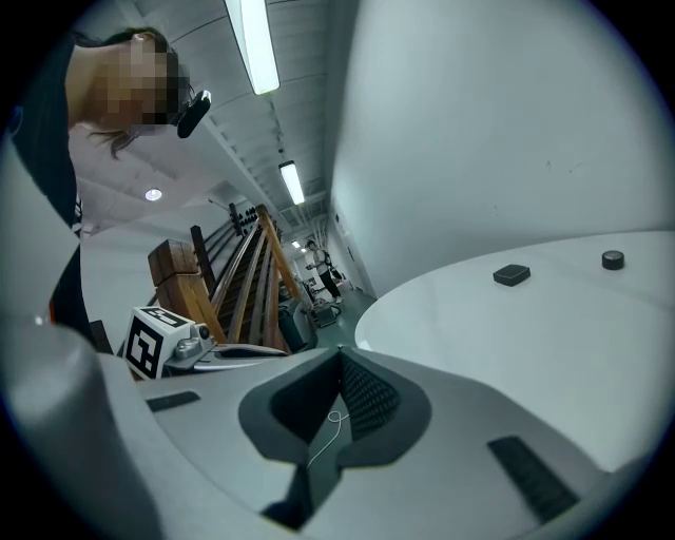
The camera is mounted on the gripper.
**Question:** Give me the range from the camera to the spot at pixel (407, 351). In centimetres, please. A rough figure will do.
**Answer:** It's roughly 25 centimetres from the lens.

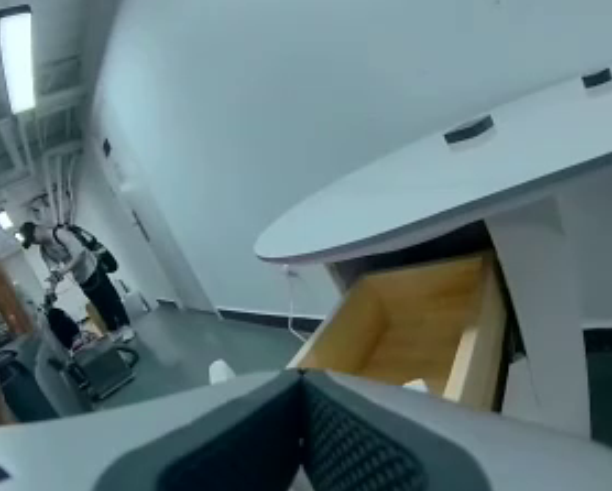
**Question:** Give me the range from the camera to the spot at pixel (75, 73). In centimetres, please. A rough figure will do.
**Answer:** It's roughly 254 centimetres from the lens.

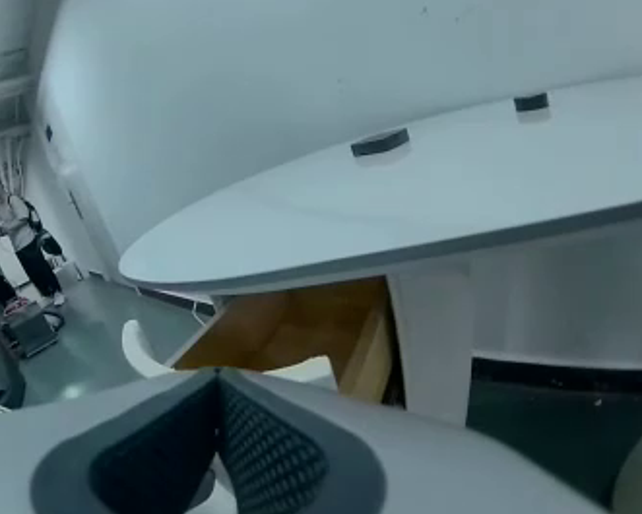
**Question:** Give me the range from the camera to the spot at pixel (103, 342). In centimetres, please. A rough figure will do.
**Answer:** It's roughly 171 centimetres from the lens.

